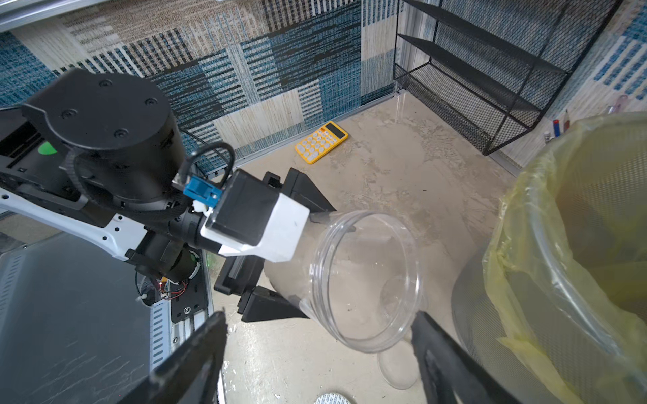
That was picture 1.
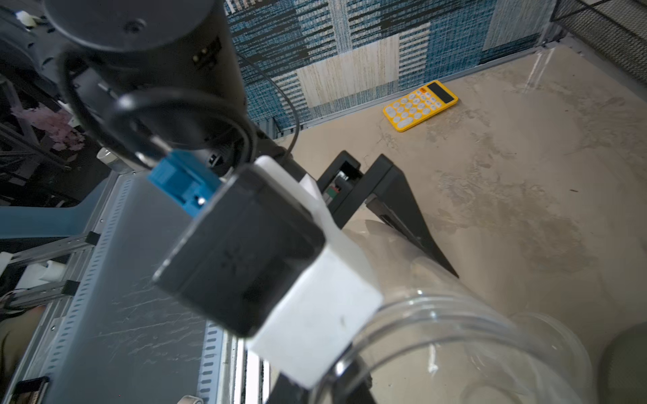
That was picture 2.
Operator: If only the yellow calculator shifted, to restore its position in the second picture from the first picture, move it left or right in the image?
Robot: right
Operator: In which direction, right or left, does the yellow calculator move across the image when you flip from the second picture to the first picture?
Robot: left
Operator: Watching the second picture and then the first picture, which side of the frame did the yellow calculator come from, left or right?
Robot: right
